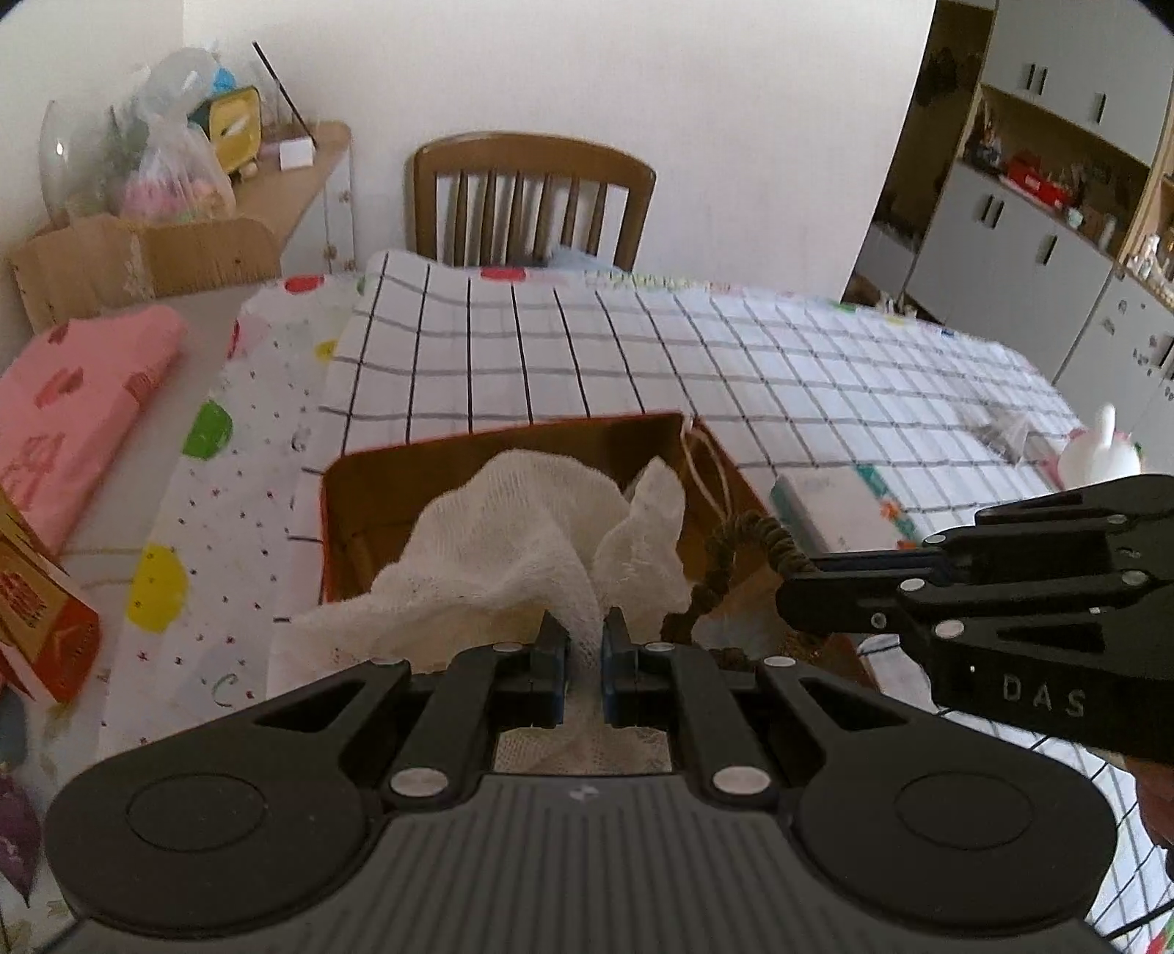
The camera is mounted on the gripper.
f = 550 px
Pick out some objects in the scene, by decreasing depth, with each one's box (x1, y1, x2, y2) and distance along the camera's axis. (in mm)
wooden chair: [412, 132, 655, 271]; 884 mm
white cabinet: [281, 150, 356, 276]; 664 mm
white box: [279, 136, 315, 171]; 637 mm
clear plastic bag: [119, 120, 236, 223]; 396 mm
white box: [770, 465, 919, 556]; 299 mm
brown box: [321, 413, 873, 686]; 242 mm

